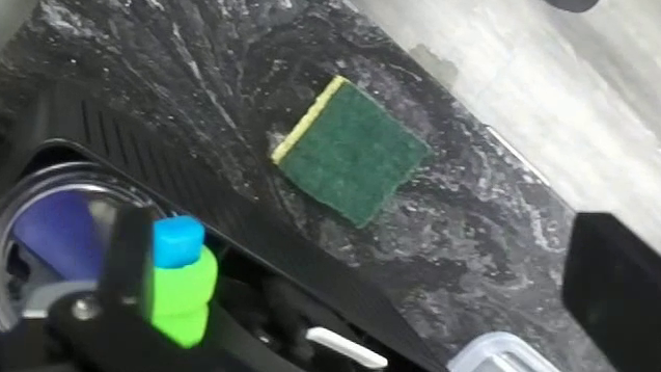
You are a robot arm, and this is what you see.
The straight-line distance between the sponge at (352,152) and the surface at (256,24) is one hundred three millimetres.
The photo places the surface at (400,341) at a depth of three hundred eighty-nine millimetres.
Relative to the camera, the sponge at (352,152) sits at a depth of four hundred ninety-six millimetres.
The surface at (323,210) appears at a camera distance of five hundred seventeen millimetres.
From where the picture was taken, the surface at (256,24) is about four hundred fifty-seven millimetres away.
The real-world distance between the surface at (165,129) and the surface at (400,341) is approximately one hundred eighty-nine millimetres.
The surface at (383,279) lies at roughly five hundred fifty-four millimetres from the camera.
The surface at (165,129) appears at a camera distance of four hundred sixty-one millimetres.
